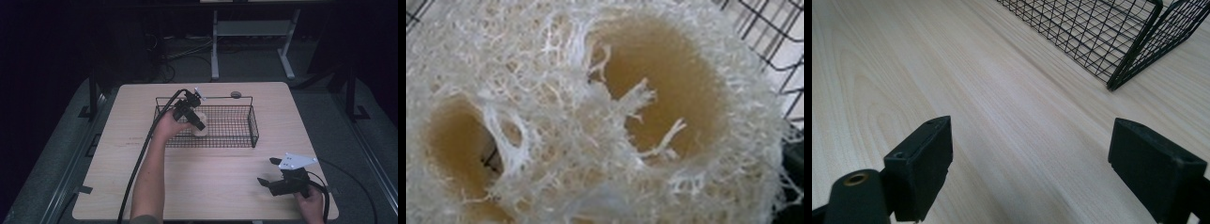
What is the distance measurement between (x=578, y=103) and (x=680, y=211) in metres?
0.020

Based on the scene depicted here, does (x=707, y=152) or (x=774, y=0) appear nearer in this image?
(x=707, y=152)

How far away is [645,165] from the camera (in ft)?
0.225

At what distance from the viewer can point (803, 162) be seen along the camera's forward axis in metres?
0.082

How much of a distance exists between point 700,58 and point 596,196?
0.026 meters

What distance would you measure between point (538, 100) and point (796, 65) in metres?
0.158

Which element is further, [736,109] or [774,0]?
[774,0]

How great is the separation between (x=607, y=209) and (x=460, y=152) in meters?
0.023

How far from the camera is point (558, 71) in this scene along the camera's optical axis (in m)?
0.068

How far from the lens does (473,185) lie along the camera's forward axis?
67 mm

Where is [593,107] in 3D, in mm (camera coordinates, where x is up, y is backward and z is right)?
(1, -68, -2)

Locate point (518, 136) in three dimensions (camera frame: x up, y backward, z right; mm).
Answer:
(-3, -67, -12)

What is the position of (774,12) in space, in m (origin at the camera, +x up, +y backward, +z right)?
(0.039, -0.203, 0.064)

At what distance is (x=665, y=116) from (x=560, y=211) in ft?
0.078

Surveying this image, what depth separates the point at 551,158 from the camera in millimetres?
66

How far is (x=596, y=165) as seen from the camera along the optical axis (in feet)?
0.218

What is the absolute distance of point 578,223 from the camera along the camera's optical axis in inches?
2.54

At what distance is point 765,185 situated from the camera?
0.242 ft

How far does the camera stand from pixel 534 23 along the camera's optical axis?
7.0 cm
